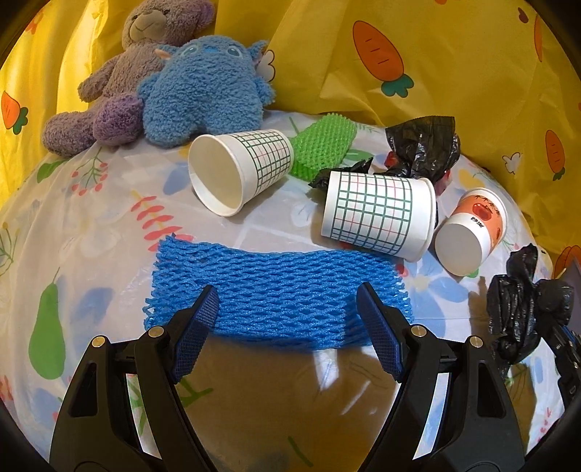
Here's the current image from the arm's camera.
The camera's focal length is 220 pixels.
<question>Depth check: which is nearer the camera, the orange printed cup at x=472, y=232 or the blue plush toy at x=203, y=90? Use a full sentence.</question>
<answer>Comparing the orange printed cup at x=472, y=232 with the blue plush toy at x=203, y=90, the nearer to the camera is the orange printed cup.</answer>
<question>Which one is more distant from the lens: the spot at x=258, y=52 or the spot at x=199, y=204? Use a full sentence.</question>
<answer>Between the spot at x=199, y=204 and the spot at x=258, y=52, the one that lies farther from the camera is the spot at x=258, y=52.</answer>
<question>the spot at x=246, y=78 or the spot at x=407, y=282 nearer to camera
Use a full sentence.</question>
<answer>Comparing the spot at x=246, y=78 and the spot at x=407, y=282, the smaller distance from the camera belongs to the spot at x=407, y=282.</answer>
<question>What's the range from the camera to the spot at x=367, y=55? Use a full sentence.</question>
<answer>The camera is separated from the spot at x=367, y=55 by 28.1 cm.</answer>
